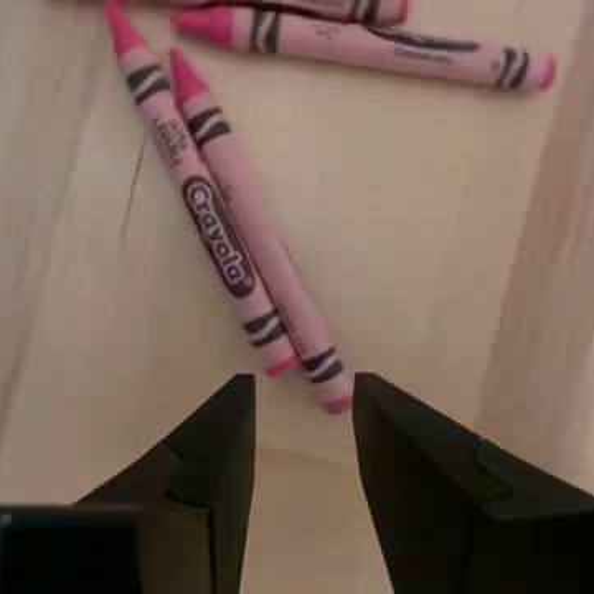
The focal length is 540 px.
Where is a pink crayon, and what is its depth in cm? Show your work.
Pixel: (325, 372)
Edge pixels: (175, 50), (345, 410)
Size in pixels = √((345 - 175)² + (410 - 50)²) = 398 px
Real size ≈ 9.2 cm
Distance from the camera = focal length × real size / size in pixels = 540 × 9.2 / 398 = 12.5 cm
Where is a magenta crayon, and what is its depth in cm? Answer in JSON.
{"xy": [259, 32], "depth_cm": 12.4}
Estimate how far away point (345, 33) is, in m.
0.127
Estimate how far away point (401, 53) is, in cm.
12.8
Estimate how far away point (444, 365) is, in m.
0.135
